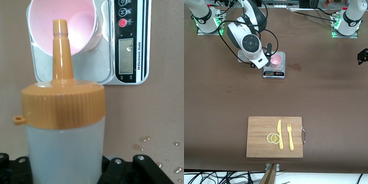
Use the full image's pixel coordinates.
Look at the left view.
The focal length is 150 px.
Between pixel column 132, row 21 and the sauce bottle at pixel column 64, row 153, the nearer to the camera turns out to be the sauce bottle at pixel column 64, row 153.
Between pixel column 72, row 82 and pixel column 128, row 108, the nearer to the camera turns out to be pixel column 72, row 82.
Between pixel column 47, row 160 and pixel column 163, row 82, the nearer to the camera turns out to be pixel column 47, row 160.
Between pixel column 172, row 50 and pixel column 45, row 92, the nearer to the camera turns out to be pixel column 45, row 92.
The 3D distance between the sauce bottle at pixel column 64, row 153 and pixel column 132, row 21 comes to 21.3 cm.
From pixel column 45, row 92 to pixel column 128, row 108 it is 22.3 cm.
